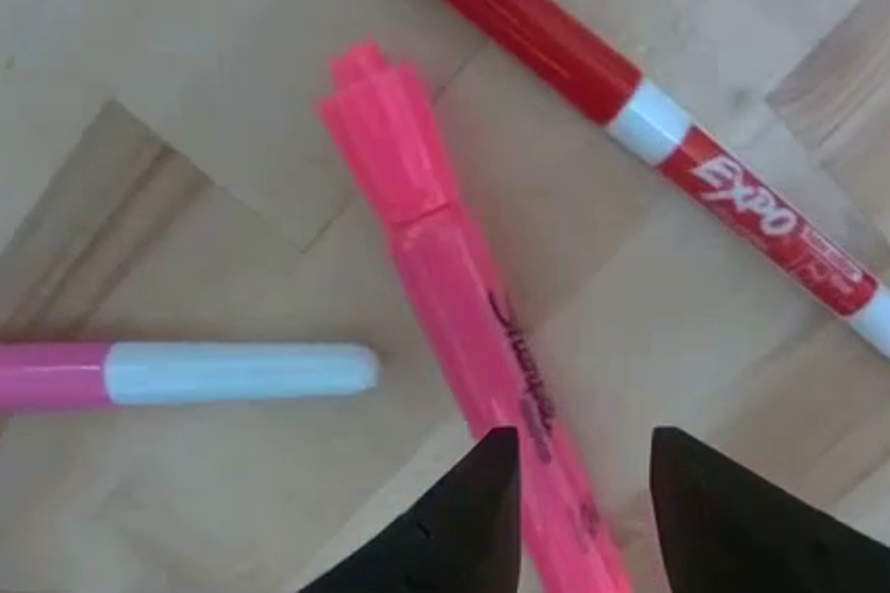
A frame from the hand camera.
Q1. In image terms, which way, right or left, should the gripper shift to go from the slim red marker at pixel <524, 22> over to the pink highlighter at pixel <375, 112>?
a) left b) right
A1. a

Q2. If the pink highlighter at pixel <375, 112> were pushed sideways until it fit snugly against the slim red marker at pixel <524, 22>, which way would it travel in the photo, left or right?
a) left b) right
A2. b

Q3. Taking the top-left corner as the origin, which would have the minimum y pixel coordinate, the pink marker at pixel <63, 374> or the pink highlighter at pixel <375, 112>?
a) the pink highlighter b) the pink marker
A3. a

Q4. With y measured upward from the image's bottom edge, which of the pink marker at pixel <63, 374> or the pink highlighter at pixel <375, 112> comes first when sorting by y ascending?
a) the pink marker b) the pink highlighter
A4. a

